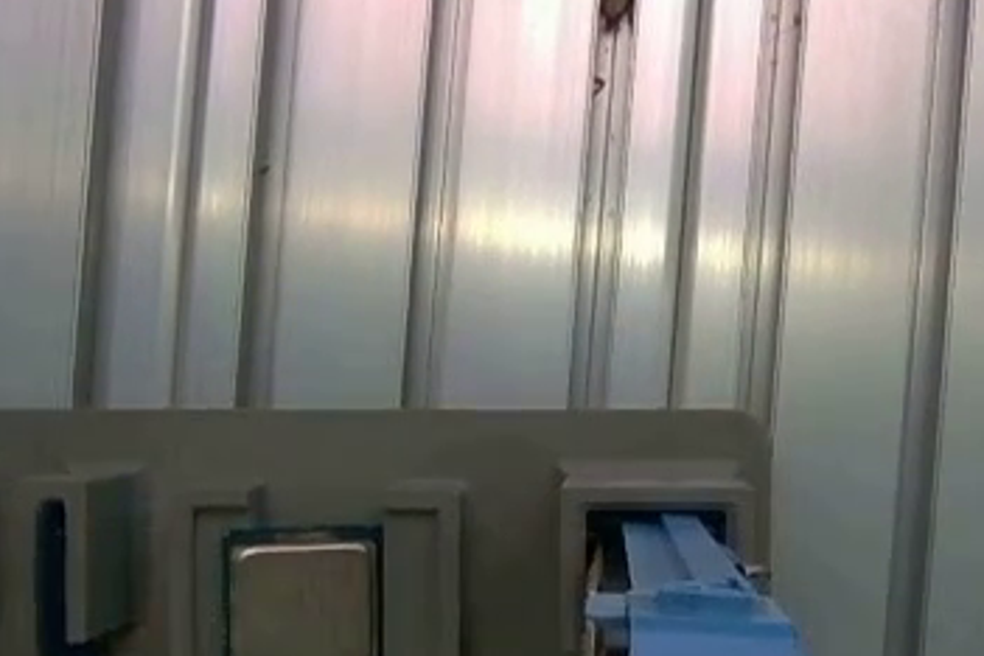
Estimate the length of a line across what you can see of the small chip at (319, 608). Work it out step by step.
Actual span ≈ 3.3 cm
Opposite edges: (228, 608), (377, 608)
Span in the image = 377 - 228 = 149 px
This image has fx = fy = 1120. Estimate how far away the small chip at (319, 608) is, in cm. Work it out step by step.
Distance from the camera = focal length × actual span / span in the image = 1120 × 3.3 / 149 = 24.8 cm
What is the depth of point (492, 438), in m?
0.258
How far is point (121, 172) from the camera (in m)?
0.269
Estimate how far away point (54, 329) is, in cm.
26.8
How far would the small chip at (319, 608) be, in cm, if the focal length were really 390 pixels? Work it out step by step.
Distance from the camera = focal length × actual span / span in the image = 390 × 3.3 / 149 = 8.6 cm
